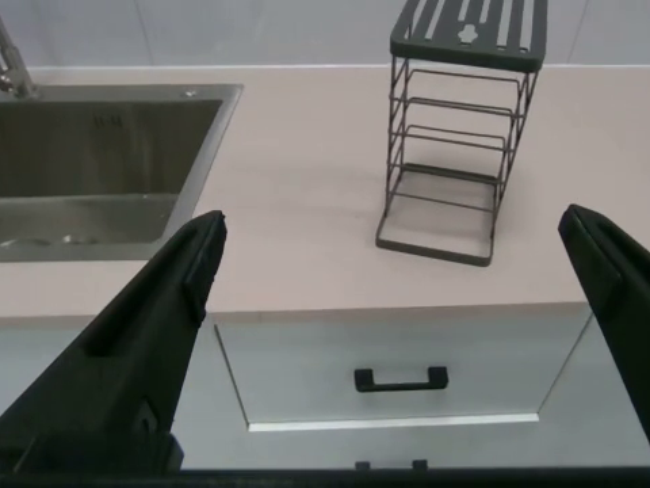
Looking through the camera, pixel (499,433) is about 22 inches away.
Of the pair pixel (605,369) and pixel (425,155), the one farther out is pixel (425,155).
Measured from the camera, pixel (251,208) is 19 inches away.
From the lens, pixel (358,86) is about 29 inches away.
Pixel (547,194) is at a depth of 19 inches.
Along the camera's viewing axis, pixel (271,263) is 16 inches out.
